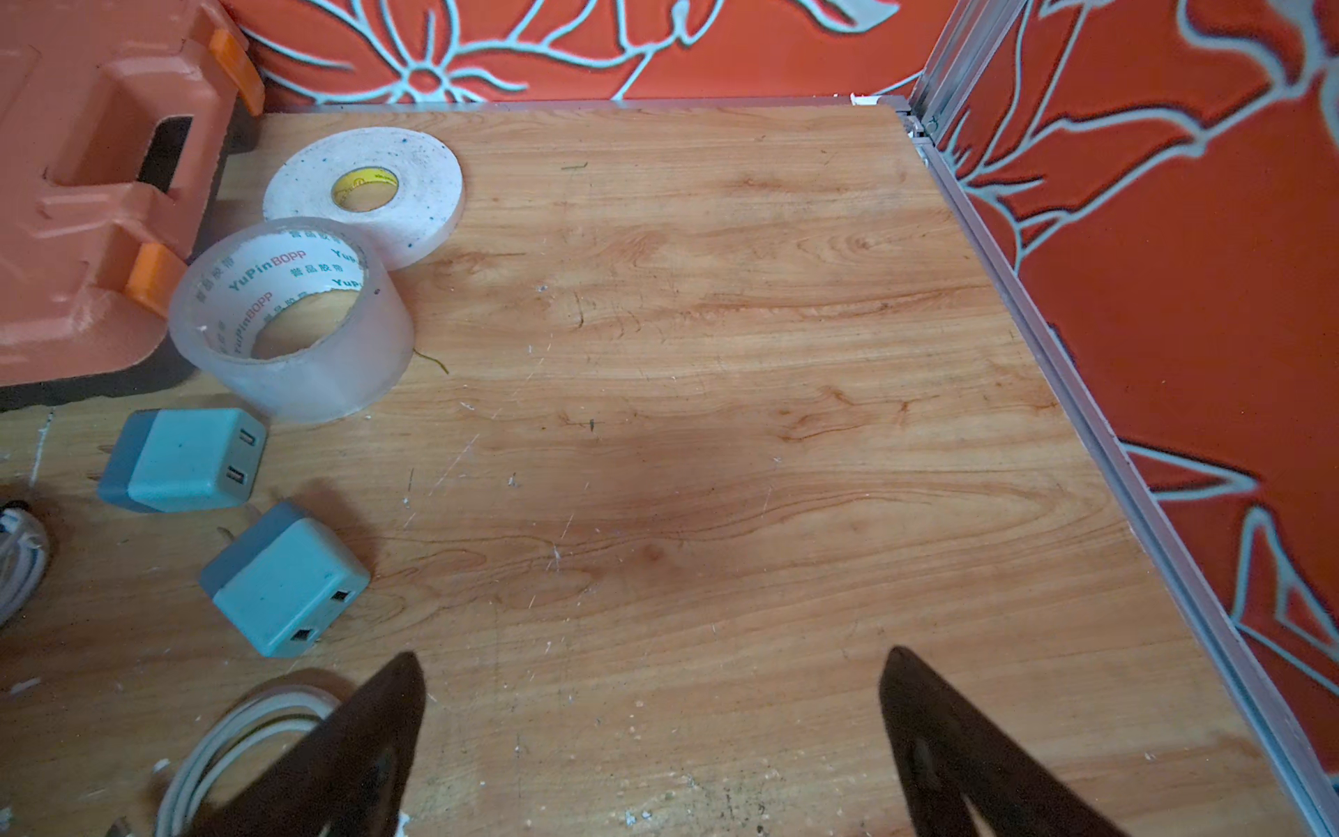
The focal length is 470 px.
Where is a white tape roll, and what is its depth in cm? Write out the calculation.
Position in the image: (427, 210)
Edges: (294, 154), (457, 222)
Apparent size = √((457 - 294)² + (222 - 154)²) = 177 px
Actual size ≈ 12.7 cm
Distance = focal length · actual size / apparent size = 470 · 12.7 / 177 = 33.7 cm
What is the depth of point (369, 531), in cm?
22.9
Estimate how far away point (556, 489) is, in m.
0.245
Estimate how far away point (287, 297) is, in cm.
27.3
